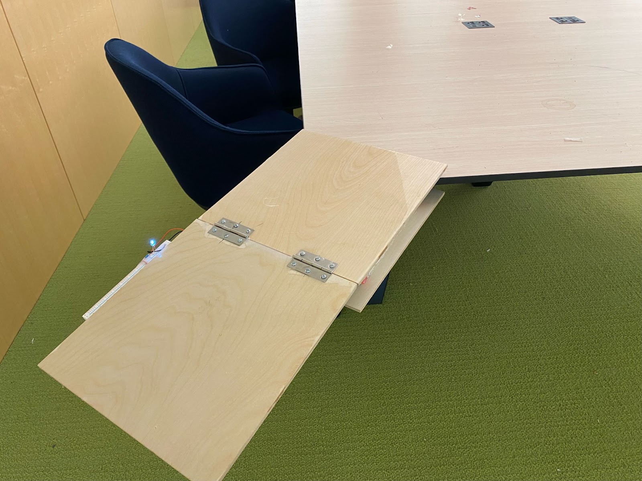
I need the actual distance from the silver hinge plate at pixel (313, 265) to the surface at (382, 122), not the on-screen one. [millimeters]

Around 426mm, point to point.

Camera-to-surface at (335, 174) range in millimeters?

Approximately 979mm.

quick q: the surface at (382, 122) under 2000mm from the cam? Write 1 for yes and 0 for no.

1

